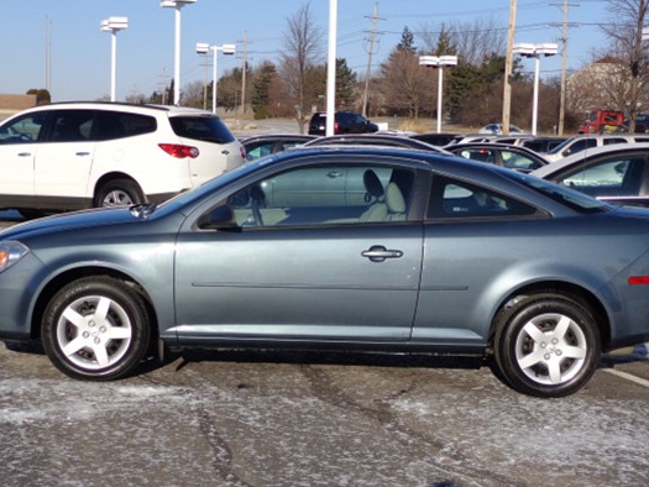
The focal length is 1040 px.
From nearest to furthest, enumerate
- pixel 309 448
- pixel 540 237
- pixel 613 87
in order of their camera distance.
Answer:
pixel 309 448 < pixel 540 237 < pixel 613 87

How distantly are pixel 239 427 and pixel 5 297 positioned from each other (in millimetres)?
1839

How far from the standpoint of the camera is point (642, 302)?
6.43m

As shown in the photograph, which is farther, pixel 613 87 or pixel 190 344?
pixel 613 87

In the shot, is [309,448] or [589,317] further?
[589,317]

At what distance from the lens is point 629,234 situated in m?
6.48

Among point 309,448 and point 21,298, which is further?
point 21,298

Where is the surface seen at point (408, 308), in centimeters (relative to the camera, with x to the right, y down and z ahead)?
(51, 40, 635)

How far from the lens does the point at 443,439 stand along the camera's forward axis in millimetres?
5591

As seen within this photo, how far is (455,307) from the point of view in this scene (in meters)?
6.36

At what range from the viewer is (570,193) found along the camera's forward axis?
6902mm

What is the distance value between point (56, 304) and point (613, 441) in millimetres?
3406

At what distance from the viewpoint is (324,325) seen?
6.38 meters

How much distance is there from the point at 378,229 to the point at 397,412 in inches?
44.5

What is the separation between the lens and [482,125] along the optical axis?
3039 inches

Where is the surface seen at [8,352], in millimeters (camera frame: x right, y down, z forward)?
(-2216, 766, 7348)

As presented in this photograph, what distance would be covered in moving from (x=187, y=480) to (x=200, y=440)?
1.86 ft

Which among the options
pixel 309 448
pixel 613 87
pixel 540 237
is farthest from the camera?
pixel 613 87

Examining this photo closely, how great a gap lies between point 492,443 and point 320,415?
3.31ft

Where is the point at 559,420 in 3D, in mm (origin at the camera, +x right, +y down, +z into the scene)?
(1355, 1023, 6014)

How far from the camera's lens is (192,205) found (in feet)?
21.6

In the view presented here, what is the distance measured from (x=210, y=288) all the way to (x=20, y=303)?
3.93 ft

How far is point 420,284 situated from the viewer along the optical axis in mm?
6337
